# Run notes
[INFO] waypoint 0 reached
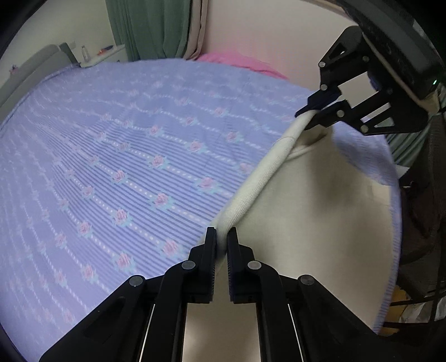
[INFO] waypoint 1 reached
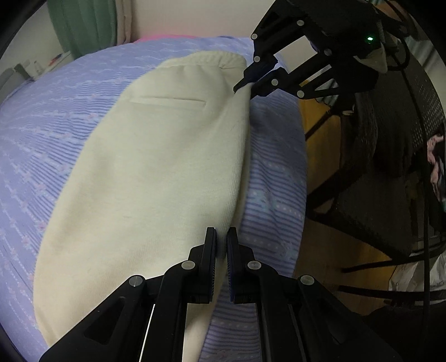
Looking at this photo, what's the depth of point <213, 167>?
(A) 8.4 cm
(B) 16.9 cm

B

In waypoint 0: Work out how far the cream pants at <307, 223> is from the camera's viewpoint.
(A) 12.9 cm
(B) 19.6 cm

B

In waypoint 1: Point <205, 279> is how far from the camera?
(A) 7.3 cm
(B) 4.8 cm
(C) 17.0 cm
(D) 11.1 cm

A

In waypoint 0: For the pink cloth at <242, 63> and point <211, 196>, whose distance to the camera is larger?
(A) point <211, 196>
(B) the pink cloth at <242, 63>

B

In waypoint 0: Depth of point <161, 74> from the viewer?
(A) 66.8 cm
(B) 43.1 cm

B

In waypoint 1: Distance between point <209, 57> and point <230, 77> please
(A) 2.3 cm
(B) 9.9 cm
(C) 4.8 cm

B

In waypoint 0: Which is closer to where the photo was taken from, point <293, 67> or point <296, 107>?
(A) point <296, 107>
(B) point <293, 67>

A

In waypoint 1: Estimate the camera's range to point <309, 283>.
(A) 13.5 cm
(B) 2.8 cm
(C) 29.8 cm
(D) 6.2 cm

D

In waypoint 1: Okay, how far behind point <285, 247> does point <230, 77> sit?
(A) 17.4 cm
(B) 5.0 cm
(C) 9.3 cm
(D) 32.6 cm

B

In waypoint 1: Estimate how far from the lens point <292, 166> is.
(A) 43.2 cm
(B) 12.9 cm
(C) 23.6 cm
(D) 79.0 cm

C

